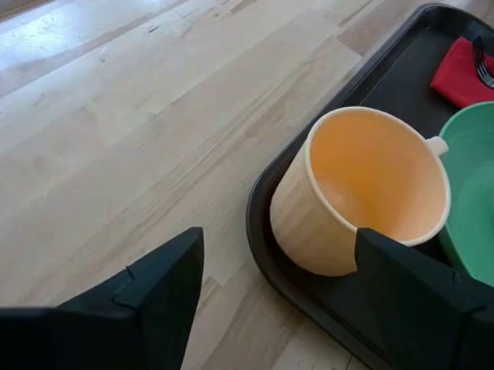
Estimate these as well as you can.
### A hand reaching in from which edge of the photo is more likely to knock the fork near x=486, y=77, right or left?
Right

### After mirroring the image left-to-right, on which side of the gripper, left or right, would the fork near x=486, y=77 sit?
Left

